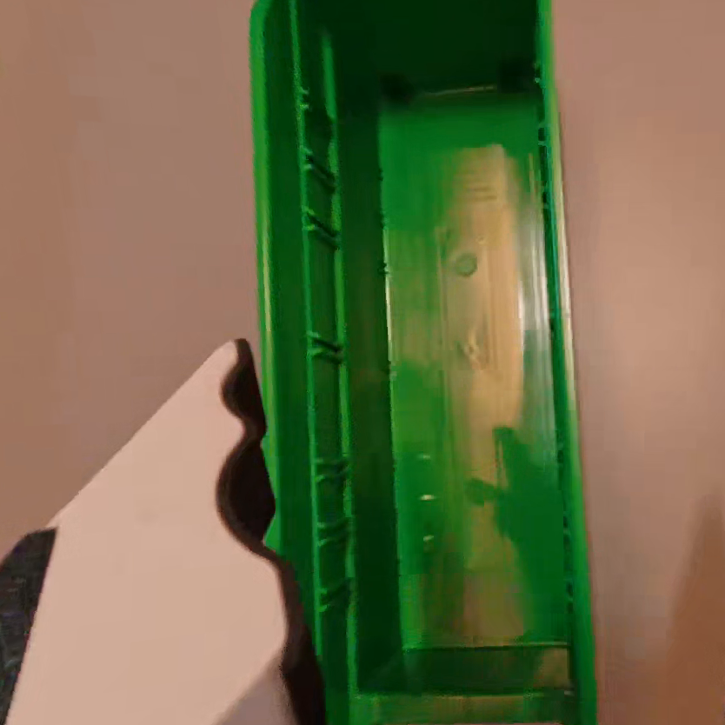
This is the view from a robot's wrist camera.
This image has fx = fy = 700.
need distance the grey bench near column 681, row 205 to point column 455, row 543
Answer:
About 18.7 centimetres, straight-line.
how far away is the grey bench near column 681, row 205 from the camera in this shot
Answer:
Roughly 30.0 centimetres.
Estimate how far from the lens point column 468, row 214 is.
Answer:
Around 33.4 centimetres.
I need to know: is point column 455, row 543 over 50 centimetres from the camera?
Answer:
No.
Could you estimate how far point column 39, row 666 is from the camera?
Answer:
Looks like 7.8 centimetres.
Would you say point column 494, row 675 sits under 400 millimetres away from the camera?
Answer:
Yes.
